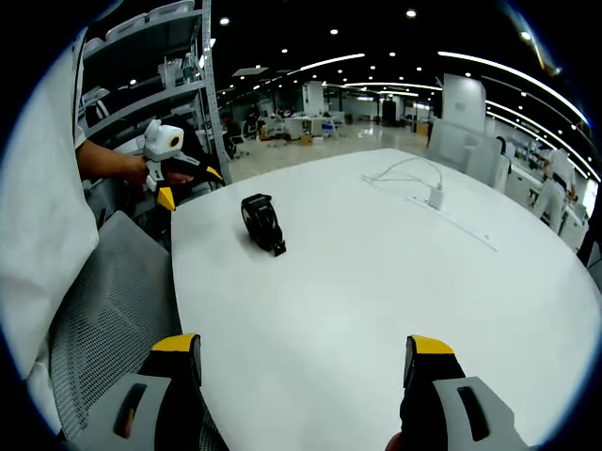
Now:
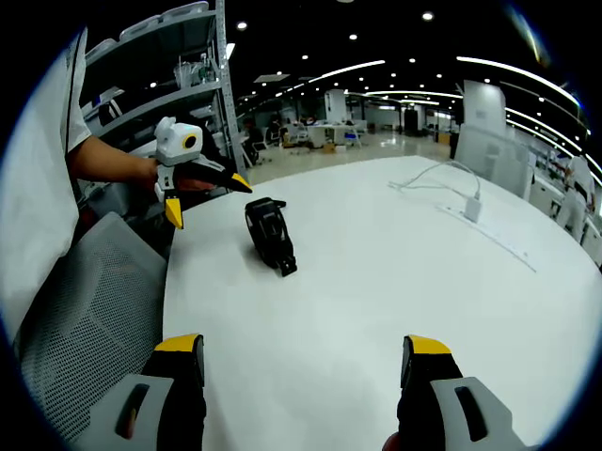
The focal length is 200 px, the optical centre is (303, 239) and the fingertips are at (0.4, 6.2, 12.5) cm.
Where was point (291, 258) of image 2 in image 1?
[281, 241]
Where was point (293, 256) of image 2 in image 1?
[283, 240]
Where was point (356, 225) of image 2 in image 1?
[334, 214]
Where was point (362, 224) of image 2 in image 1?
[339, 213]
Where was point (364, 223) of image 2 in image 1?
[340, 212]
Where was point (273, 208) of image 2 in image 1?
[265, 202]
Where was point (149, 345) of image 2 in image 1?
[164, 328]
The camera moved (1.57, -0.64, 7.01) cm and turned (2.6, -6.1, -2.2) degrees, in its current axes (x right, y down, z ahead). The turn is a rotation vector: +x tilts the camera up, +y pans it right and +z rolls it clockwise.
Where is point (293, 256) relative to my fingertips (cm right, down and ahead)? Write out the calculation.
Match in image 1: (283, 240)
Lens distortion: too large to triangulate
Estimated depth ≈ 27.3 cm
Right of the camera ≈ -1.3 cm
Down from the camera ≈ 2.5 cm
Offset = (right, down, depth) - fingertips = (-1.3, 2.5, 27.3) - (0.4, 6.2, 12.5) = (-1.7, -3.7, 14.8) cm
Is that point where the fingertips would close? no
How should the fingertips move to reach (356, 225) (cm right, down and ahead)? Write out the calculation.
Match in image 1: (334, 214)
Lens distortion: small
With the camera's turn undone = (334, 214) rotated by (-2.6, 6.1, 2.2) degrees = (357, 224)
Shift in x = 357 - 356 = 1 px, too small to triangulate
Estimated depth ≈ 33.8 cm
Right of the camera ≈ 9.3 cm
Down from the camera ≈ -2.5 cm
Offset = (right, down, depth) - fingertips = (9.3, -2.5, 33.8) - (0.4, 6.2, 12.5) = (8.9, -8.7, 21.3) cm
Is that point where the fingertips would close? no
